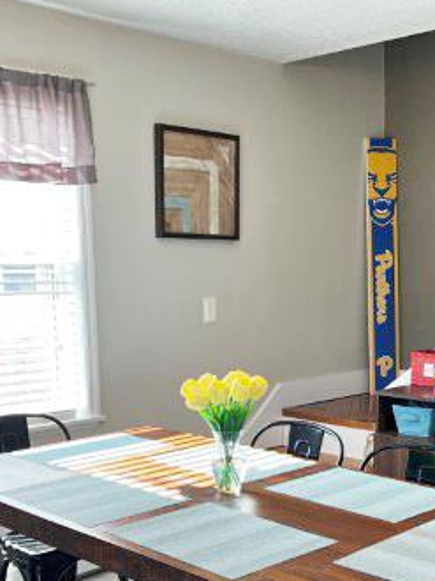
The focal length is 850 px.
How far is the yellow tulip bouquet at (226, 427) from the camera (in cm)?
225.6
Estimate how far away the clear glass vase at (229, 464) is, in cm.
231.6
